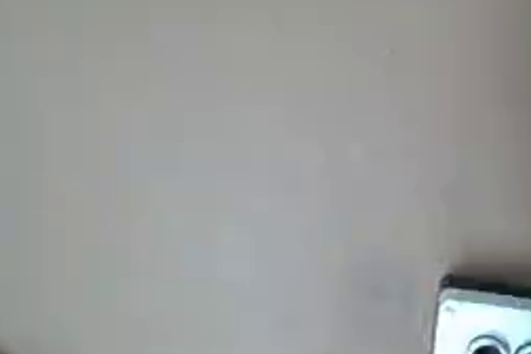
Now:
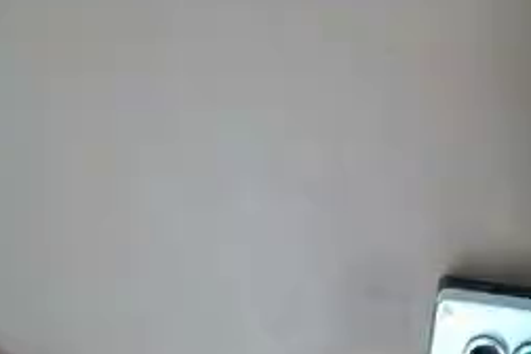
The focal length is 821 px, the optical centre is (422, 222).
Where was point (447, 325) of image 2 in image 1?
[450, 325]
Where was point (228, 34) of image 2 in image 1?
[232, 35]
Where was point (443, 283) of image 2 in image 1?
[445, 283]
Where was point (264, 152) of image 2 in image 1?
[267, 152]
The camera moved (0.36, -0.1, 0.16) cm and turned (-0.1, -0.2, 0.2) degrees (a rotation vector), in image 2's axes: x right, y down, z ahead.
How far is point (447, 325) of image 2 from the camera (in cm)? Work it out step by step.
Same point in image 1: (450, 325)
Lens distortion: small
With the camera's turn undone = (450, 325) rotated by (0.1, 0.2, -0.2) degrees = (453, 323)
Disparity in x = 453 − 447 = 6 px, too small to triangulate
Estimated depth ≈ 56.1 cm
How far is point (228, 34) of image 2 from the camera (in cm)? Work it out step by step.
Same point in image 1: (232, 35)
Lens distortion: small
With the camera's turn undone = (232, 35) rotated by (0.1, 0.2, -0.2) degrees = (234, 34)
Disparity in x = 234 − 228 = 6 px, too small to triangulate
Estimated depth ≈ 58.8 cm
